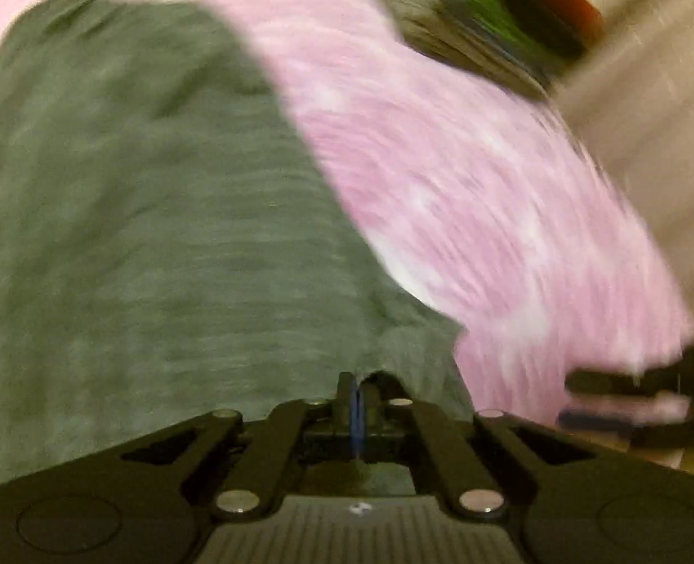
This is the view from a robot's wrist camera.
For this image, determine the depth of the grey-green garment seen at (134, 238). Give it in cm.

17.6 cm from the camera.

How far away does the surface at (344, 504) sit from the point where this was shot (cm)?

About 6.1 cm from the camera.

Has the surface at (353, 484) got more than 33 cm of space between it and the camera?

No.

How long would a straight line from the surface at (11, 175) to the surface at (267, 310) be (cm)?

Roughly 14.8 cm.

